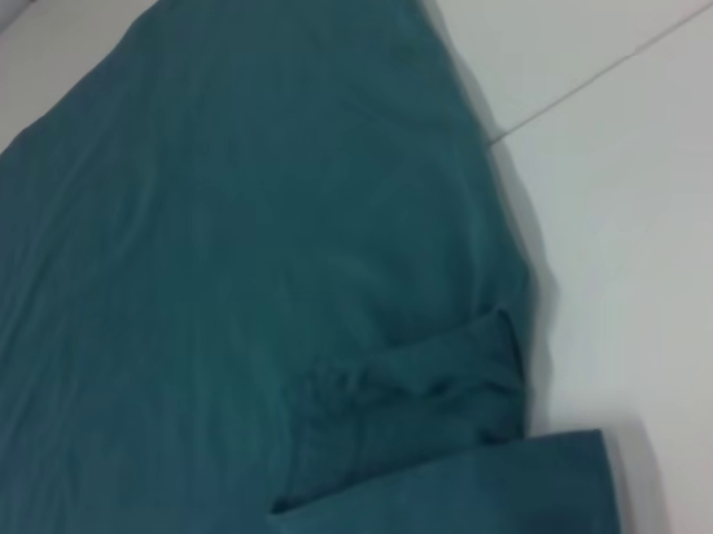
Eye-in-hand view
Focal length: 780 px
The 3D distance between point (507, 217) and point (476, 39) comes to 4 inches.
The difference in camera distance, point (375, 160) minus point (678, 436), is 5 inches.
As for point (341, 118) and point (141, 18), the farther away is point (141, 18).
